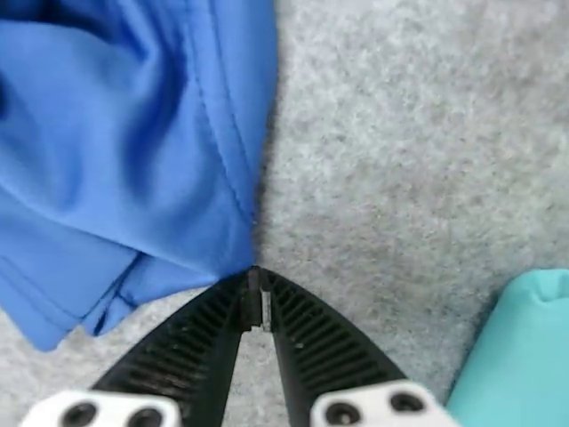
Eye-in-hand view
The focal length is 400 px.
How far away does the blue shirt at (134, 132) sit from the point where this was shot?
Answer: about 9 centimeters
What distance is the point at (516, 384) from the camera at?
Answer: about 12 centimeters
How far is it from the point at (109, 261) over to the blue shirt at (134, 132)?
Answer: about 4 centimeters
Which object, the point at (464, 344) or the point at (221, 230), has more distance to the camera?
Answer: the point at (464, 344)
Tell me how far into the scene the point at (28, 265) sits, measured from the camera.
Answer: about 11 centimeters
